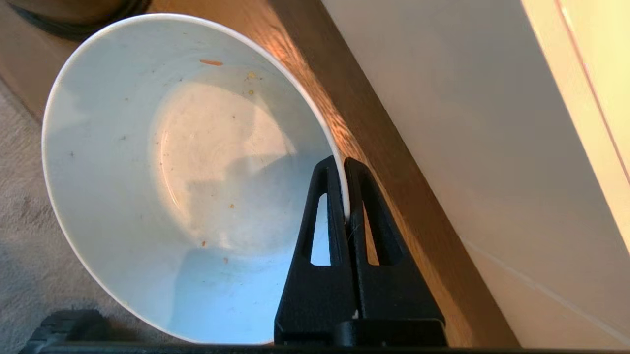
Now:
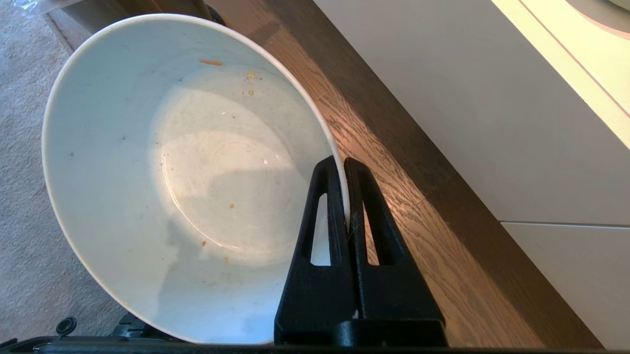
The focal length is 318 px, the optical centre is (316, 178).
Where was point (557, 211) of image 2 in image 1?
[528, 278]
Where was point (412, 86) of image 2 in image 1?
[402, 104]
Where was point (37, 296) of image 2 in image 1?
out of view
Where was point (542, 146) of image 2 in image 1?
[541, 237]
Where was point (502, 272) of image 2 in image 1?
[448, 272]
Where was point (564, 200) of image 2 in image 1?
[541, 278]
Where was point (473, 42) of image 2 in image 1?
[505, 120]
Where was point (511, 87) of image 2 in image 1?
[532, 182]
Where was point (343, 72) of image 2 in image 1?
[315, 42]
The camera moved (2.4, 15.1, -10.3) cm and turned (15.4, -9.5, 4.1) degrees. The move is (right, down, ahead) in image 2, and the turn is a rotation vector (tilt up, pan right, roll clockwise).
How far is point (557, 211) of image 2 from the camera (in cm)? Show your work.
Match in image 1: (528, 278)
Lens distortion: small
Without the rotation = (528, 278) rotated by (-15.4, 9.5, -4.1) degrees = (667, 386)
Shift in y = 386 − 211 = 175 px
Pixels from centre = 386 − 178 = 208 px
Depth = (focal length × move down − pixels from centre × move ahead) ÷ shift = (318 × 15.1 − 208 × (-10.3)) ÷ 175 = (4801.8 − (-2142.4)) ÷ 175 = 6944.2 ÷ 175 = 39.7 cm
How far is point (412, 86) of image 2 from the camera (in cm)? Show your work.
Match in image 1: (402, 104)
Lens distortion: small
Without the rotation = (402, 104) rotated by (-15.4, 9.5, -4.1) degrees = (456, 181)
Shift in y = 181 − 86 = 95 px
Pixels from centre = 181 − 178 = 3 px
Depth = (focal length × move down − pixels from centre × move ahead) ÷ shift = (318 × 15.1 − 3 × (-10.3)) ÷ 95 = (4801.8 − (-30.9)) ÷ 95 = 4832.7 ÷ 95 = 50.9 cm
